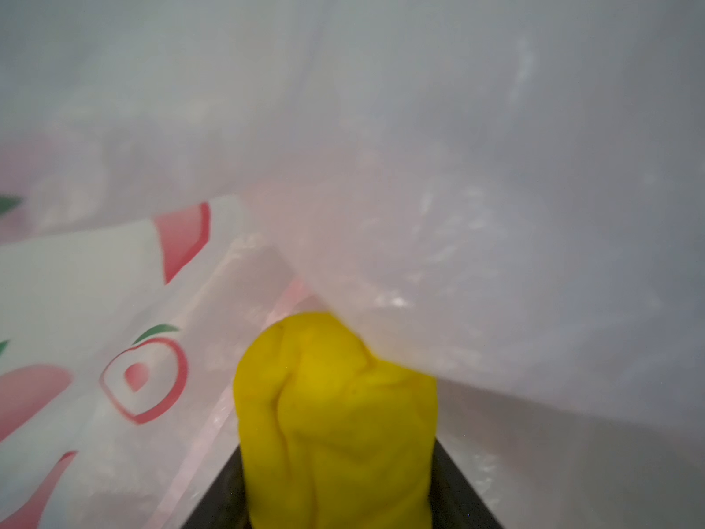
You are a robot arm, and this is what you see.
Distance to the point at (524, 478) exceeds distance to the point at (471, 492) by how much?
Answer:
7.2 centimeters
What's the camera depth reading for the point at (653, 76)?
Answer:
17.3 centimeters
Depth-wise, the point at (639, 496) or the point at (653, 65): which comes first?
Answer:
The point at (639, 496)
